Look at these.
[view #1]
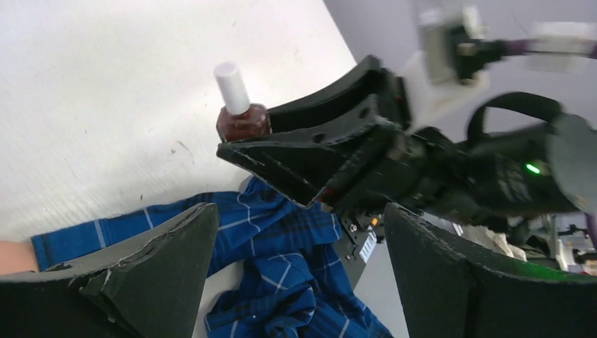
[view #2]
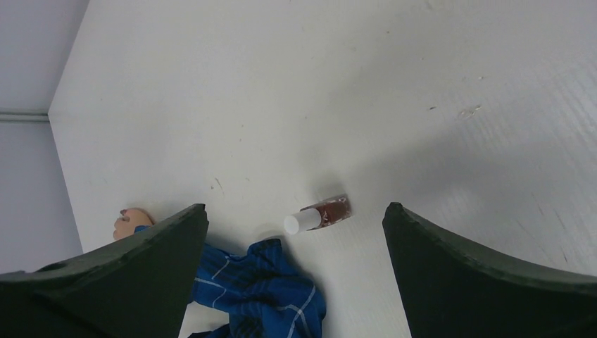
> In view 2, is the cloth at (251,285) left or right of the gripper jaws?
left
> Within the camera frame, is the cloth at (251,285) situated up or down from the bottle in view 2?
down
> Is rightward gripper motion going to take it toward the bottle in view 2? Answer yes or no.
yes
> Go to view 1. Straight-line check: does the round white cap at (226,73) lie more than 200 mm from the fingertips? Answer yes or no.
no
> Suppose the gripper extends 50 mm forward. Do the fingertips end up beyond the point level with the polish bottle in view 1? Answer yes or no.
no
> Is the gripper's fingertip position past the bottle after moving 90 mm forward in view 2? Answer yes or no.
yes
